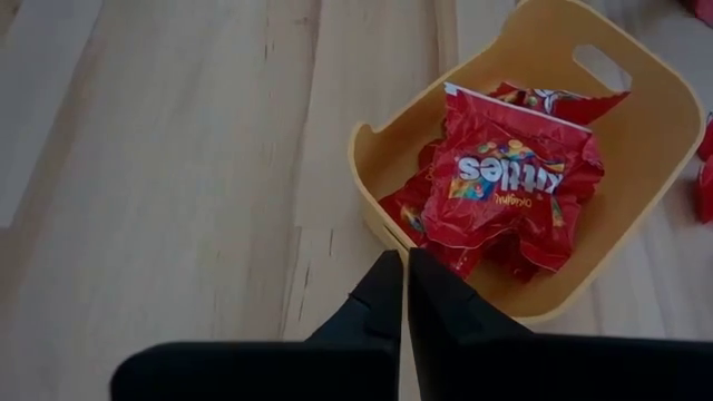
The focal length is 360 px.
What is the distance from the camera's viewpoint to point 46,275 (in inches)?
6.74

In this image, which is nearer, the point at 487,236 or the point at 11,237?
the point at 487,236

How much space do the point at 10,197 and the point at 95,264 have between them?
0.059 metres

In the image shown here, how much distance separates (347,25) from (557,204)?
0.172 metres

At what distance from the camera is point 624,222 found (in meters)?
0.147

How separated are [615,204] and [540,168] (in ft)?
0.142

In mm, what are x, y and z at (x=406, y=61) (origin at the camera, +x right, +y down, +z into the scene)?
(30, -90, 233)

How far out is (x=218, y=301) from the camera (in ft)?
0.570

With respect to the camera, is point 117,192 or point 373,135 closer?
point 373,135

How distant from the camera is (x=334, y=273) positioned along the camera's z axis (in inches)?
7.20

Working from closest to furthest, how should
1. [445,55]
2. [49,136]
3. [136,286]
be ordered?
[136,286] < [49,136] < [445,55]

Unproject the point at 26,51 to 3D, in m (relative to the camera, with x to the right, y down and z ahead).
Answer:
(-0.197, -0.089, 0.212)

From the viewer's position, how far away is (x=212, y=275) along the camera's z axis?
17.8cm

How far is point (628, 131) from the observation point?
187 mm

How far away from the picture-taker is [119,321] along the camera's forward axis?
16.7 cm

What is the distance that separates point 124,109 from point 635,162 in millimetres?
275

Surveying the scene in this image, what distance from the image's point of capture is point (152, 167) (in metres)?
0.194
